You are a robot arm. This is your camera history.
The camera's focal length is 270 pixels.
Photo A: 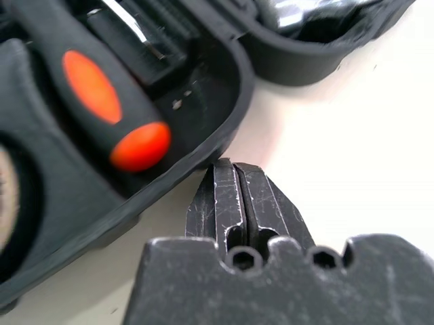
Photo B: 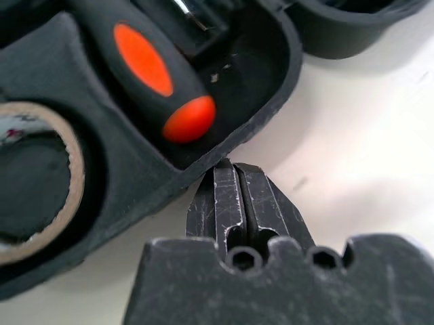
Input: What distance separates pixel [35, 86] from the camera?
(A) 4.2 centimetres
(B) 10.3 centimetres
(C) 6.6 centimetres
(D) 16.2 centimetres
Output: (B) 10.3 centimetres
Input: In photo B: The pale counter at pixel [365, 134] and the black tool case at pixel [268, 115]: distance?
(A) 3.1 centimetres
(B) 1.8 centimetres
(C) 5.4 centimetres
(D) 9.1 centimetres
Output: (C) 5.4 centimetres
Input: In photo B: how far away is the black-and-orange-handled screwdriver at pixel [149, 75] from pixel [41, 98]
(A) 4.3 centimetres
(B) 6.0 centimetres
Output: (A) 4.3 centimetres
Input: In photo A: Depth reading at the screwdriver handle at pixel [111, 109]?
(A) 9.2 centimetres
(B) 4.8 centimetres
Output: (A) 9.2 centimetres
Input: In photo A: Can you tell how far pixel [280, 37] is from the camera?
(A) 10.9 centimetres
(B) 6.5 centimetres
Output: (A) 10.9 centimetres
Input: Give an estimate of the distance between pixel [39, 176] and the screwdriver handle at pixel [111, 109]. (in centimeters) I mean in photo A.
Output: 3.3 centimetres
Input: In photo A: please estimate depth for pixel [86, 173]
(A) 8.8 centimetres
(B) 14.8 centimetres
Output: (A) 8.8 centimetres
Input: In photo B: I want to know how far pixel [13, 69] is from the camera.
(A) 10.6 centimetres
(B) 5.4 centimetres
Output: (A) 10.6 centimetres
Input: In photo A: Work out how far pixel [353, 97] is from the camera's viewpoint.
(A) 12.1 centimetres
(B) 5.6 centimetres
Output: (A) 12.1 centimetres
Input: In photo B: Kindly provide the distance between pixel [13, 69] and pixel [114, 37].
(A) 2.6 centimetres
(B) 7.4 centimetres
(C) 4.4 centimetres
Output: (C) 4.4 centimetres
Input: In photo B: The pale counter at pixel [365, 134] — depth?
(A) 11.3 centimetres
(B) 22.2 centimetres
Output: (A) 11.3 centimetres
